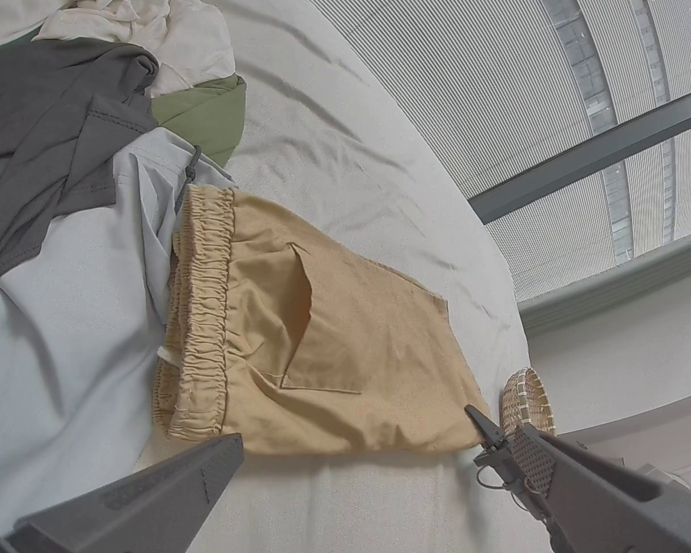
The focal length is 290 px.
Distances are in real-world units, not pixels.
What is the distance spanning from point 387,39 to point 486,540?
1454mm

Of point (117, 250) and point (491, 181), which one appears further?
point (491, 181)

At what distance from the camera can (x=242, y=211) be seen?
204 millimetres

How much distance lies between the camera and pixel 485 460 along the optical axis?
0.370 metres

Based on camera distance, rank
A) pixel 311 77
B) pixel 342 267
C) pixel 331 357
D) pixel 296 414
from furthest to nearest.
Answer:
pixel 311 77, pixel 342 267, pixel 331 357, pixel 296 414

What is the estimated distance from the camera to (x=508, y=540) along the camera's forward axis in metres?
0.405

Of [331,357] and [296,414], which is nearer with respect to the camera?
[296,414]

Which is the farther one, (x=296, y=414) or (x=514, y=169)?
(x=514, y=169)

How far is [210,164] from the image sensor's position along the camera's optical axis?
23.9 cm

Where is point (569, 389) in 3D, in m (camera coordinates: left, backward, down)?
(-1.474, -1.529, 0.739)

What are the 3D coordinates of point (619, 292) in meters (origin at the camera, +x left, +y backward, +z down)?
(-1.731, -1.401, 0.082)

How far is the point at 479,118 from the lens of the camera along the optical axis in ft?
3.626

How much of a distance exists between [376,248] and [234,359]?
306 millimetres

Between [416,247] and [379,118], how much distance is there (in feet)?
1.286

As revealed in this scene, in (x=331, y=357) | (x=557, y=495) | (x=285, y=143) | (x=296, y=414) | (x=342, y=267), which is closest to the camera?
(x=557, y=495)

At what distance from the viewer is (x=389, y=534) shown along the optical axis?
0.796 ft

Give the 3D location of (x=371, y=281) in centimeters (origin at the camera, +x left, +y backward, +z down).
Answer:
(-3.0, -34.2, 0.6)

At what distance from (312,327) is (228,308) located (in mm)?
65

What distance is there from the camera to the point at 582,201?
119.5 centimetres

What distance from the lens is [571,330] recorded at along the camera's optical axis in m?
1.675

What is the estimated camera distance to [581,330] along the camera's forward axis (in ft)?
5.310

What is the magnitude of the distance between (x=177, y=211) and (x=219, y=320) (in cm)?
9.0

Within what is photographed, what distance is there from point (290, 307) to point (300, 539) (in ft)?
0.618
